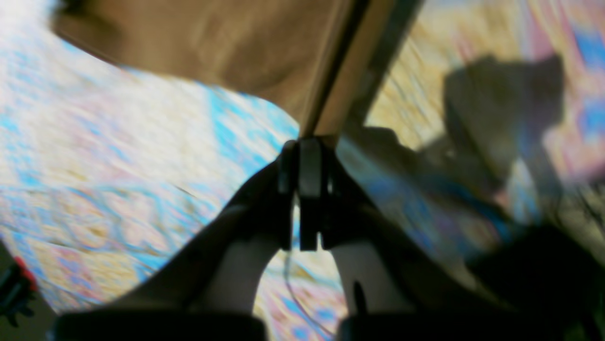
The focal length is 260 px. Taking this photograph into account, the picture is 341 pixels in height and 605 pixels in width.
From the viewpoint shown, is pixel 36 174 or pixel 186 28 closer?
pixel 186 28

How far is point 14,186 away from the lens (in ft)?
1.294

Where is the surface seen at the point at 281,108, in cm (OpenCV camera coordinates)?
(-1.6, -3.9, 15.9)

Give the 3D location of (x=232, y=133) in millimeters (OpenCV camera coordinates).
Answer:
(-55, -29, 188)

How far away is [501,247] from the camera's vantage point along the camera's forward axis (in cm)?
13.7

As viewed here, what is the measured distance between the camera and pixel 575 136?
11.2cm

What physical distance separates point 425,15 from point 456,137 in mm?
60

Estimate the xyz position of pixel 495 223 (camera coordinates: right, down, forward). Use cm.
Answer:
(10.1, 2.7, 13.8)

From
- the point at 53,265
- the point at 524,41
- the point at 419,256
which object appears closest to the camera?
the point at 419,256

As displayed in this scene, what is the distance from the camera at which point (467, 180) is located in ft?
0.447

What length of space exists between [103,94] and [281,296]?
0.244 m

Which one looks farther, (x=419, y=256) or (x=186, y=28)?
(x=186, y=28)

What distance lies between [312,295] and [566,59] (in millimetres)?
213

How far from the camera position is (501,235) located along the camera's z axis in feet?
0.450

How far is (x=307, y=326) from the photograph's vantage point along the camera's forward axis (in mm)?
235

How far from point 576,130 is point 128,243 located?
40.3 centimetres

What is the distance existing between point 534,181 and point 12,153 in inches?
22.66

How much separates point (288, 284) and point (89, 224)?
0.944 ft

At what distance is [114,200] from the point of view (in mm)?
286

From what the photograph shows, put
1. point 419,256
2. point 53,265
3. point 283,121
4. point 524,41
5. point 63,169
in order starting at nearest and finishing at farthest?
1. point 419,256
2. point 524,41
3. point 283,121
4. point 63,169
5. point 53,265

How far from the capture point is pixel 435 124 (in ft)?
0.436

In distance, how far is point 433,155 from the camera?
0.139 metres
